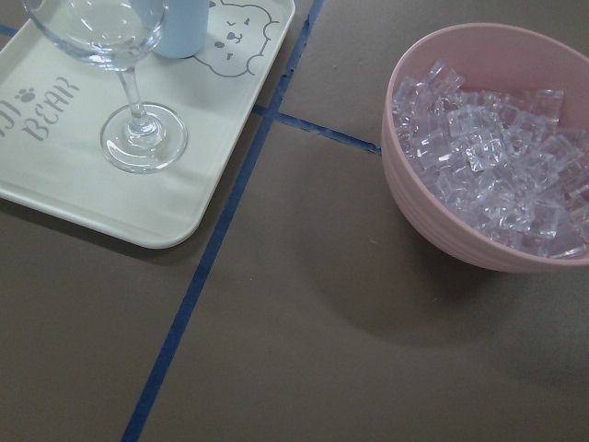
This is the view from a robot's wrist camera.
So how far away from us is pixel [40, 429] in this picture?
Answer:
roughly 10.6 in
Let me know how far beyond pixel [291, 260] pixel [318, 87] sits along the viewing direction.
Answer:
roughly 3.0 in
How far does the camera sit from pixel [319, 132]?
Answer:
roughly 15.4 in
Distance of pixel [305, 346] from the lens?
Answer:
roughly 12.2 in
Can you tell how far pixel [61, 209] is from the camera?
Answer:
roughly 12.9 in
